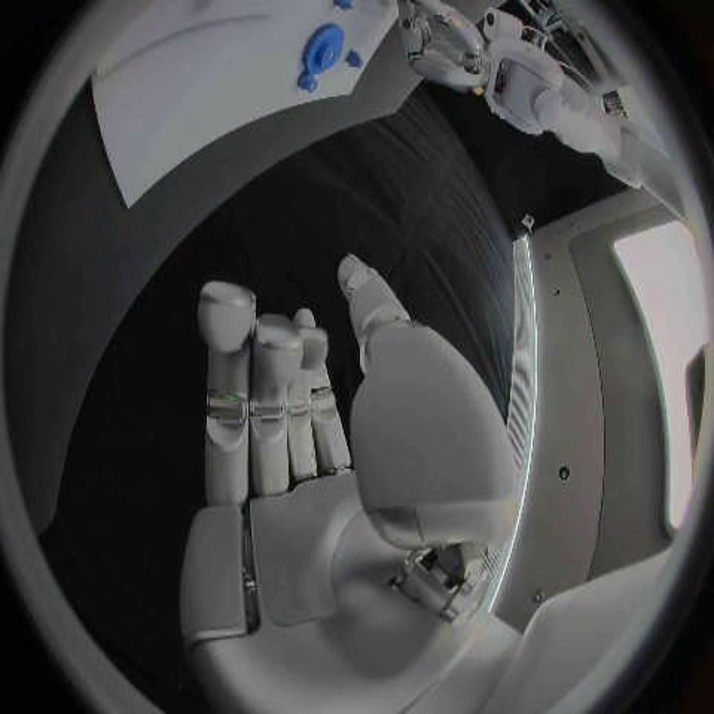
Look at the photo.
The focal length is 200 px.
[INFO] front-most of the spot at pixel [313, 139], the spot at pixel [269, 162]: The spot at pixel [269, 162].
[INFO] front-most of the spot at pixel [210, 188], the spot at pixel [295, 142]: The spot at pixel [210, 188].
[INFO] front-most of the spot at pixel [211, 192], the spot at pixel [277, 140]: The spot at pixel [211, 192].
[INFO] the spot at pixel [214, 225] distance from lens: 0.265 m.
